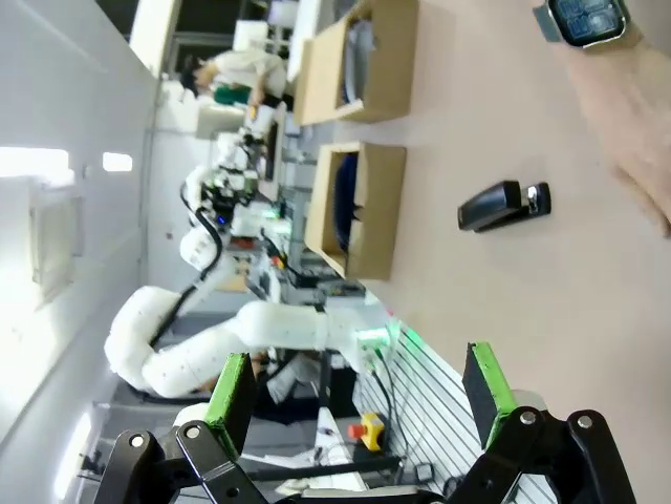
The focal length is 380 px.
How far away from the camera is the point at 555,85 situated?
12.38 inches

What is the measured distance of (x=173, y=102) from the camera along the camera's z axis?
190.56 inches

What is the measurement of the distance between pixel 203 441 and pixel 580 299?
0.326m

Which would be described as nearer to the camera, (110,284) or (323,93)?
(323,93)

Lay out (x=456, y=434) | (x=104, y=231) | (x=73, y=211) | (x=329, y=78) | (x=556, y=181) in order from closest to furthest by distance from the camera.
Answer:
(x=556, y=181) < (x=456, y=434) < (x=329, y=78) < (x=73, y=211) < (x=104, y=231)

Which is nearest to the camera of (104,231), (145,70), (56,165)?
(56,165)

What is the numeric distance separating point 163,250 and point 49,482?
12.593ft

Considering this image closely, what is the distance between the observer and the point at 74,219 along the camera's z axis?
2.842 meters

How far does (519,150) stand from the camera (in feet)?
1.228

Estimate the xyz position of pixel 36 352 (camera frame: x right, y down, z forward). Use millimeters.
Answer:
(-2263, 699, 2179)

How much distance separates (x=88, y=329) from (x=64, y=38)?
269.4cm

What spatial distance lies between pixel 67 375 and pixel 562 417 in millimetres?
3662

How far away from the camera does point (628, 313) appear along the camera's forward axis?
0.789 feet

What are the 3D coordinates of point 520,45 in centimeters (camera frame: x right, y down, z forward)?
(21.4, -24.7, 35.7)

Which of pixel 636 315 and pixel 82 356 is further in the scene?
pixel 82 356

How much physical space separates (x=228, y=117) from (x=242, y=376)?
5.628m

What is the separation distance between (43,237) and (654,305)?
3.266m

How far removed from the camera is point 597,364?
0.266 meters

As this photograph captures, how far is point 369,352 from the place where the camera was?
38.31 inches

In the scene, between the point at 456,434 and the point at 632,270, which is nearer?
the point at 632,270

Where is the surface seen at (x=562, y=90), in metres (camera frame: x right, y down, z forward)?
(0.225, -0.167, 0.306)

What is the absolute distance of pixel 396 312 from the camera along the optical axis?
656 mm

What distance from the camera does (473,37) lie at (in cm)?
44.4
